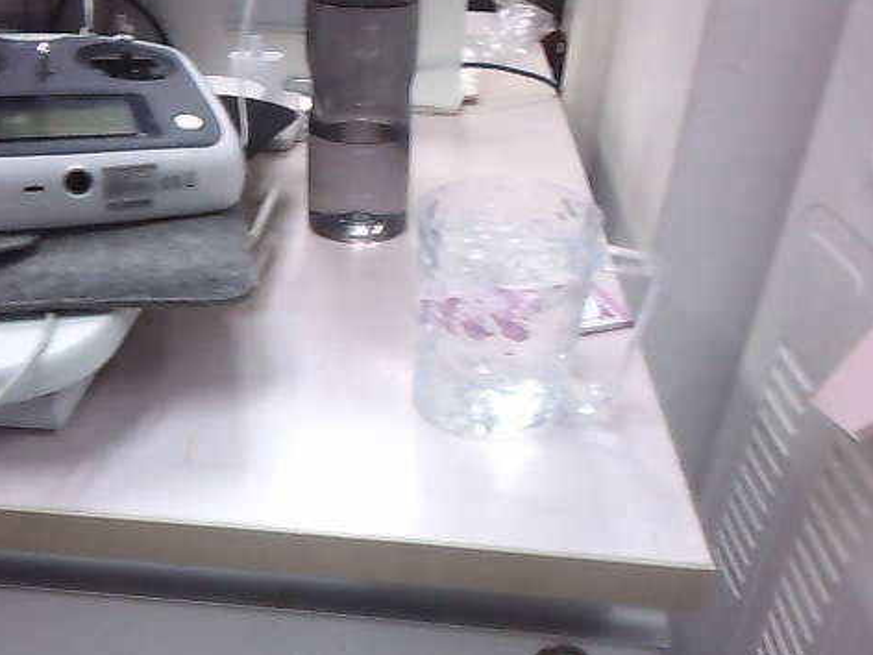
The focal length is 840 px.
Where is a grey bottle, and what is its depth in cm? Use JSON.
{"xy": [359, 82], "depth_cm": 51.5}
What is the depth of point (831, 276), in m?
0.456
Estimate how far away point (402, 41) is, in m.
0.513
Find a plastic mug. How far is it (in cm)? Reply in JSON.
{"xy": [504, 306], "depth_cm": 33.4}
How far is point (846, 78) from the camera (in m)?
0.449
